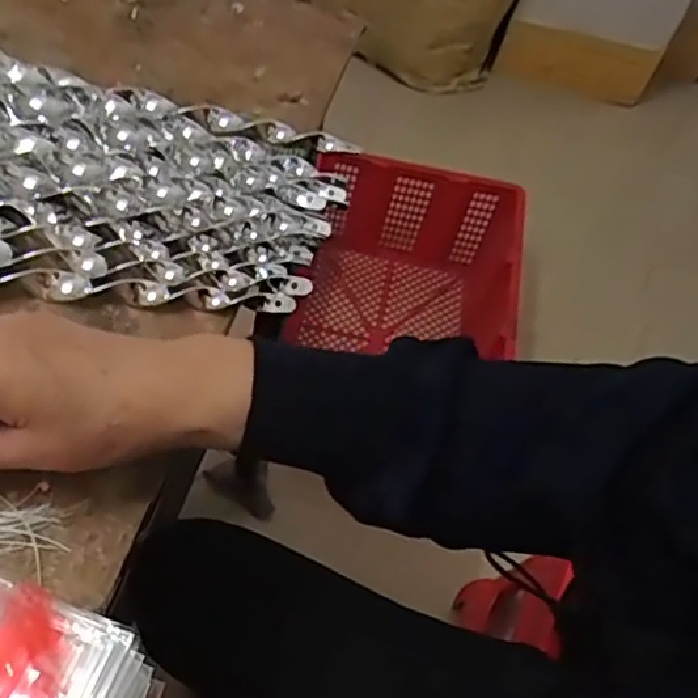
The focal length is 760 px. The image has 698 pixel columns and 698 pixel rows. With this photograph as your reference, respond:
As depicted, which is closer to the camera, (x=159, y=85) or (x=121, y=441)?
(x=121, y=441)

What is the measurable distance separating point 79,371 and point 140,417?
1.27 inches

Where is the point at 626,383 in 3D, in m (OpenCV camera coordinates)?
(0.124, 0.019, 0.381)

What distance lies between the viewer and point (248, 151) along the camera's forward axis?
0.502 metres

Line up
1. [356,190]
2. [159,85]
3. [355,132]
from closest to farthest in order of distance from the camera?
[159,85]
[356,190]
[355,132]

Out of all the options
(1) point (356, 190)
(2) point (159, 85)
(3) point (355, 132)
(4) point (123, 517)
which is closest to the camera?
(4) point (123, 517)

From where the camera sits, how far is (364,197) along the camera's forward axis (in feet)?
4.806

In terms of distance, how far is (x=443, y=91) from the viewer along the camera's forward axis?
1.928 m

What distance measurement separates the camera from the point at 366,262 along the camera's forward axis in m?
1.541

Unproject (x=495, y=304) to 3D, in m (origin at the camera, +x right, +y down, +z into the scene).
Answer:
(0.260, -0.071, 1.524)

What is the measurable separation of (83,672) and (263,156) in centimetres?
33.4

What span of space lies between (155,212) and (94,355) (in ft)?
0.510

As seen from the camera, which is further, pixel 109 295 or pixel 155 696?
pixel 109 295

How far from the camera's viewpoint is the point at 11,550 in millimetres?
319

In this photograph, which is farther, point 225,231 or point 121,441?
point 225,231

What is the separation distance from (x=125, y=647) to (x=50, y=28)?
18.59 inches

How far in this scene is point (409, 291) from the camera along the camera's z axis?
1.528 metres

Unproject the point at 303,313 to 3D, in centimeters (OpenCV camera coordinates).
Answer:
(-8.9, -5.6, 137.7)

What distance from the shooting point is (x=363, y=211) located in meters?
1.485

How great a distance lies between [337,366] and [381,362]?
2.3 centimetres

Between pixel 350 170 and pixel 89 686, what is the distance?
1.192 meters

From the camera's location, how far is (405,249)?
61.21 inches

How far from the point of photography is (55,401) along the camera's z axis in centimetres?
29.6
